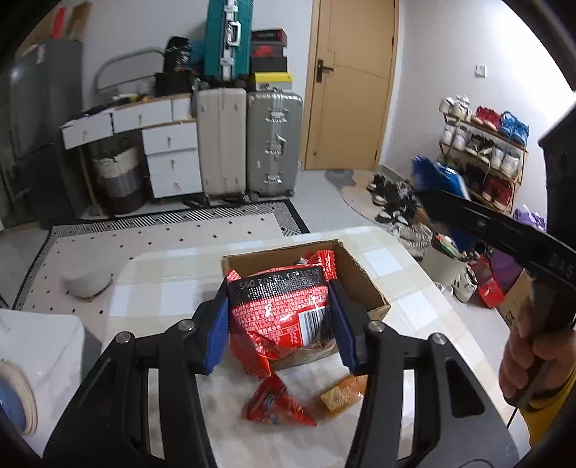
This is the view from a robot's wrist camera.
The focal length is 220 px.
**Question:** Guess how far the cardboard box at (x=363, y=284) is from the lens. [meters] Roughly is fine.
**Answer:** Close to 0.32m.

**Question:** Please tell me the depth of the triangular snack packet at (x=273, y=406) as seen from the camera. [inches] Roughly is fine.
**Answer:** About 8in from the camera.

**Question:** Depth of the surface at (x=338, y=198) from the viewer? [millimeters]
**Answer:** 1720mm, roughly.

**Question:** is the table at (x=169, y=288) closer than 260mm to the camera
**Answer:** no

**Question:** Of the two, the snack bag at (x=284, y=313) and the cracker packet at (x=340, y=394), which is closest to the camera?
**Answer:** Pretty sure it's the snack bag.

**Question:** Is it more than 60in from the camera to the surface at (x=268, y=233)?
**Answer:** no

